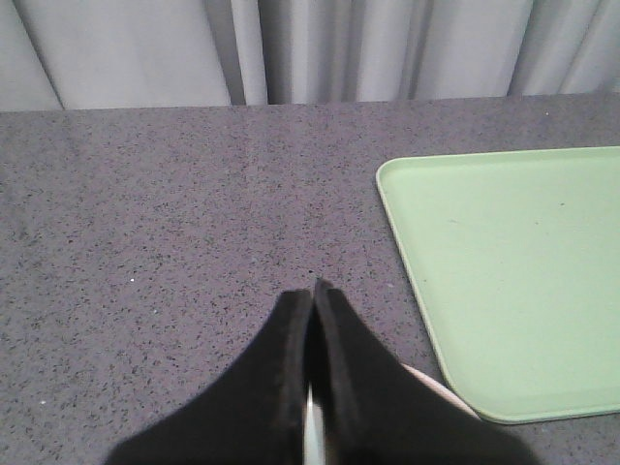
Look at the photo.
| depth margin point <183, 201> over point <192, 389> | 0.137 m |
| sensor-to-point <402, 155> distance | 0.505 m |
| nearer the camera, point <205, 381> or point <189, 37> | point <205, 381> |
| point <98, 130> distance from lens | 0.529 m |
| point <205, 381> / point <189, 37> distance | 0.372 m |
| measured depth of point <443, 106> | 0.586 m |
